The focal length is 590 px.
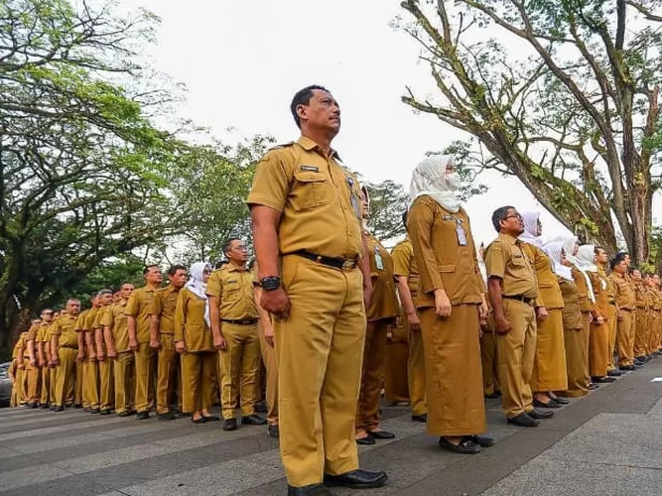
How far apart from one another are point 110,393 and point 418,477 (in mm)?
6240

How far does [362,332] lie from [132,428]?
3.95 meters

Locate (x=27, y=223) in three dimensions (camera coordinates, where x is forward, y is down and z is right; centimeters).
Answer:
(1847, -76, -949)

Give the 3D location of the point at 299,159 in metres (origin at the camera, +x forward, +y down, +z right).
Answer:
(2.95, -0.45, -0.16)

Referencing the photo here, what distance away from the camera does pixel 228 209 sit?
62.6 feet

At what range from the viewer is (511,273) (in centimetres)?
452

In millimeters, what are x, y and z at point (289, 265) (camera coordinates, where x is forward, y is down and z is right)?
(2803, 83, -199)

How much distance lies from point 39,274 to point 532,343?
18.5m

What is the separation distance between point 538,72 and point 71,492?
17.4 m

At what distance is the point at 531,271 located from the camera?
4652 mm

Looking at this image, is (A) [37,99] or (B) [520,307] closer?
(B) [520,307]

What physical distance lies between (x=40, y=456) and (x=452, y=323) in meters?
3.36

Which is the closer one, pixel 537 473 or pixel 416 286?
pixel 537 473

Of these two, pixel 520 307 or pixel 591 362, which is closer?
pixel 520 307

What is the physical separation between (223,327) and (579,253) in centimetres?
493

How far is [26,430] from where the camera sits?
21.8 feet

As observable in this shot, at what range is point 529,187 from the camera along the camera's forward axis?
56.7ft

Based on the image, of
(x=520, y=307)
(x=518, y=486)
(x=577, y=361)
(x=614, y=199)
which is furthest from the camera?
(x=614, y=199)

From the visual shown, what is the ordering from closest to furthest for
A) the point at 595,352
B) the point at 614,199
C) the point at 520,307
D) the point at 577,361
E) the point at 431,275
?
1. the point at 431,275
2. the point at 520,307
3. the point at 577,361
4. the point at 595,352
5. the point at 614,199

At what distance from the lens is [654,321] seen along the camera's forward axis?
35.7 feet

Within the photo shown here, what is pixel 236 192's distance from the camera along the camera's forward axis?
754 inches

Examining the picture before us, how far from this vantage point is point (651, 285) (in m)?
11.2

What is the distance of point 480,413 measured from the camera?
349 centimetres
